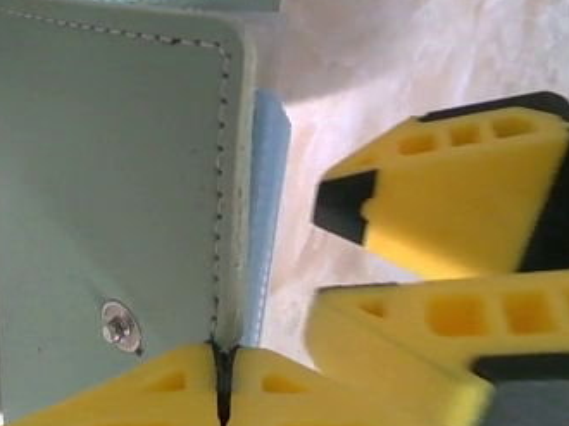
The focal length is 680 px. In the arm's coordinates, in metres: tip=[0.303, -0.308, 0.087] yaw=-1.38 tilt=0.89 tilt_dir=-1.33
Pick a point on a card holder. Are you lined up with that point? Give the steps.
Card holder: pixel (137, 142)
Going straight down, the gripper lands at: (119, 319)
Gap right in the image ≈ 0.005 m
Gap up in the image ≈ 0.030 m
Image right, in the arm's axes = (cos(yaw), sin(yaw)) = (cos(-1.38), sin(-1.38)) = (0.190, -0.982)
Image up, in the arm's axes = (-sin(yaw), cos(yaw)) = (0.982, 0.190)
Move = gap right × image right + gap up × image up = 0.005 × (0.190, -0.982) + 0.030 × (0.982, 0.190) = (0.030, 0.001) m
New position = tip + move = (0.303, -0.308) + (0.030, 0.001) = (0.333, -0.307) m
Length of the move = √(0.030² + 0.001²) = 0.030 m
Lined up (within 0.02 m)? 0.030 ≥ 0.02, so no
